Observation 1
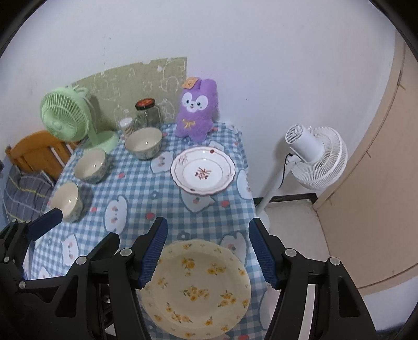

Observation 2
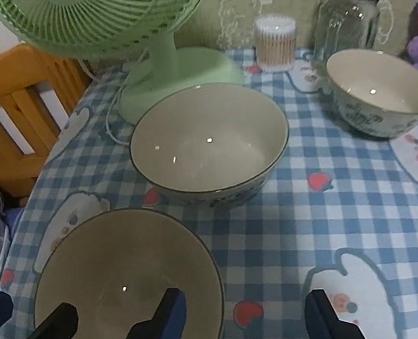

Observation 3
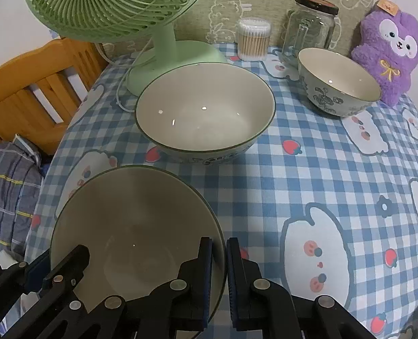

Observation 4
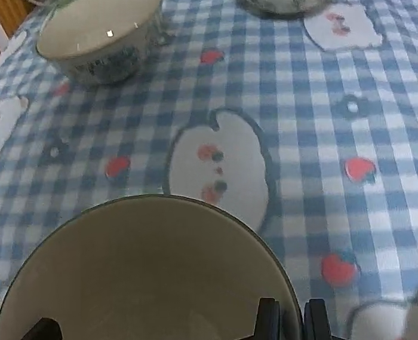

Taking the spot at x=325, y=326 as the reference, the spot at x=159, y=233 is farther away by 6 centimeters.
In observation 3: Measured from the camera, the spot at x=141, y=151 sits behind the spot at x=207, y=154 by 9 centimeters.
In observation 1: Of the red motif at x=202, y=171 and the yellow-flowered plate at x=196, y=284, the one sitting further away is the red motif.
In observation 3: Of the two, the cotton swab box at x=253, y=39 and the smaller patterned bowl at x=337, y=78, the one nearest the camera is the smaller patterned bowl.
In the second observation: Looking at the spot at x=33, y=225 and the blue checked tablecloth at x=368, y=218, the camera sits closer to the blue checked tablecloth at x=368, y=218.
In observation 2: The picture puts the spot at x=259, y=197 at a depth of 27 centimeters.
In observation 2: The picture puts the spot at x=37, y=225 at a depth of 29 centimeters.
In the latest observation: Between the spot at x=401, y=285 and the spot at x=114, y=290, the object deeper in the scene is the spot at x=401, y=285.
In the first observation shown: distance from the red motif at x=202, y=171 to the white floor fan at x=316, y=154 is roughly 45 centimeters
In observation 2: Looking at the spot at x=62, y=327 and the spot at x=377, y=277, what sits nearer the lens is the spot at x=62, y=327.
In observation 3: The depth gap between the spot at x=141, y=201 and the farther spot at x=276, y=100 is 12 centimeters.
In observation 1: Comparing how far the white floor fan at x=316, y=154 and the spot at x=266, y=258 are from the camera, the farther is the white floor fan at x=316, y=154.
